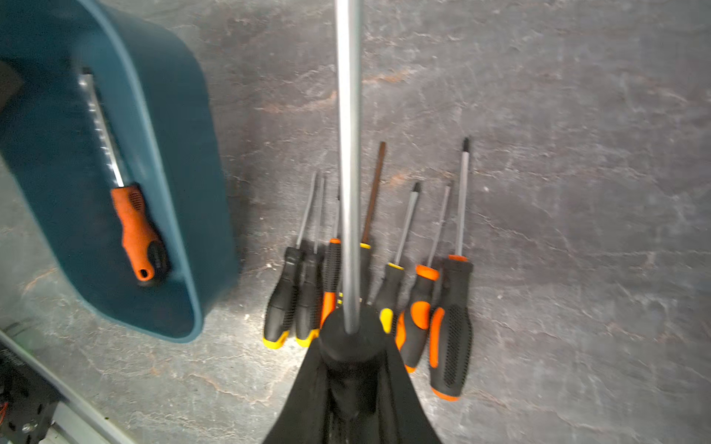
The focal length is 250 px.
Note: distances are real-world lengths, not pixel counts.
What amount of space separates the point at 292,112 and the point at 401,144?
0.129 meters

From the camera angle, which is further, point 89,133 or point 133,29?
point 89,133

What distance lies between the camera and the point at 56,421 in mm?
302

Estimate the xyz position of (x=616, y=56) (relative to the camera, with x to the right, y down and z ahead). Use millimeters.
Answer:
(231, -128, 214)

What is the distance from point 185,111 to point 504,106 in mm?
264

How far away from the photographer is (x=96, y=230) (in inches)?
9.85

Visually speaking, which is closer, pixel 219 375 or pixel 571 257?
pixel 571 257

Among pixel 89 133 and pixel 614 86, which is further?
pixel 89 133

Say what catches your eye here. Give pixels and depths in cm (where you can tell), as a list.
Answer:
- orange-handled screwdriver (137, 227): 24.9 cm
- long silver-shafted screwdriver (348, 154)

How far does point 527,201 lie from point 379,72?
0.607 ft

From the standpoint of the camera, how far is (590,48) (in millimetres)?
220

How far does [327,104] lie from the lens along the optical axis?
27.3cm

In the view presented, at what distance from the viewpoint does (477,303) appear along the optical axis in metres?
0.211

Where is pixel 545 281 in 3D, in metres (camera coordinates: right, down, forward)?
(0.158, 0.050, 0.201)

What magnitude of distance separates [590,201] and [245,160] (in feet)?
1.085

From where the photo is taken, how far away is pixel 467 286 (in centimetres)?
19.8

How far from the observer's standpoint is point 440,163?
0.234 m

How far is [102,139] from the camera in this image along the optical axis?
0.240 m
